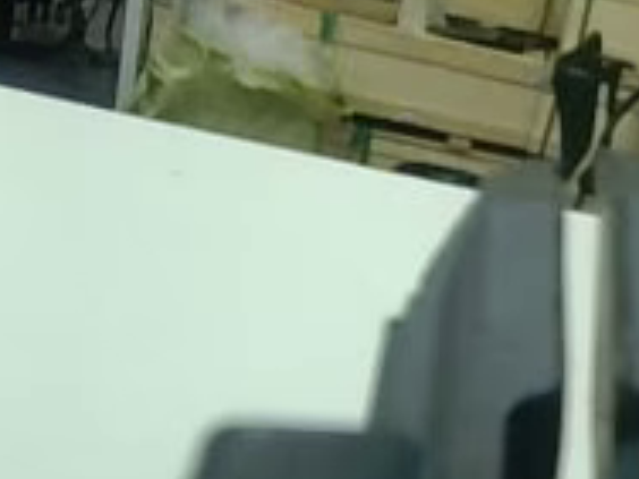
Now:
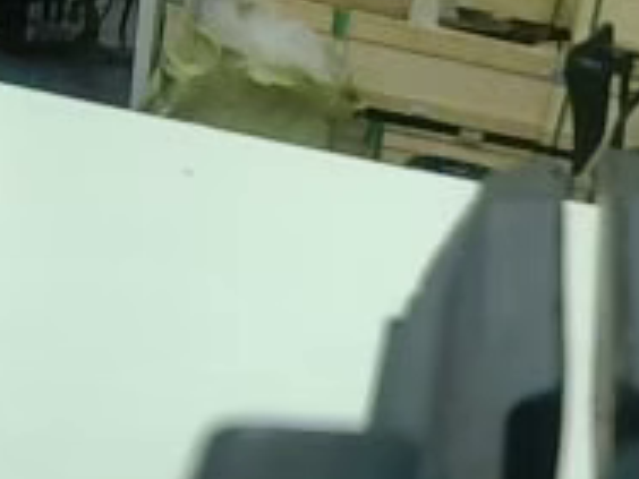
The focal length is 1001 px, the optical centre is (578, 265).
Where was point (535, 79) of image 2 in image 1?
[523, 87]
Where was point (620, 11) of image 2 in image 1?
[608, 21]
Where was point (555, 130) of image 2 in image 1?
[543, 138]
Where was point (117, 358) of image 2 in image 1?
[104, 358]
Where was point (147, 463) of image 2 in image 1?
[134, 463]
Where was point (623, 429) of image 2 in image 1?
on the gripper
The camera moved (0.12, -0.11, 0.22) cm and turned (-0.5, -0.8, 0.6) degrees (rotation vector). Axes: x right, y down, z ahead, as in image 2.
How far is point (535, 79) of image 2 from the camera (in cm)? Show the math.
Match in image 1: (523, 87)
Lens distortion: small
With the camera's turn undone = (523, 87) rotated by (0.5, 0.8, -0.6) degrees = (535, 79)
Disparity in x = 535 - 535 = 0 px, too small to triangulate
Depth ≈ 292.3 cm
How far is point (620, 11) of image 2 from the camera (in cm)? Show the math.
Match in image 1: (608, 21)
Lens distortion: small
With the camera's turn undone = (608, 21) rotated by (0.5, 0.8, -0.6) degrees = (619, 11)
Disparity in x = 619 - 620 = -1 px, too small to triangulate
Depth ≈ 288.9 cm
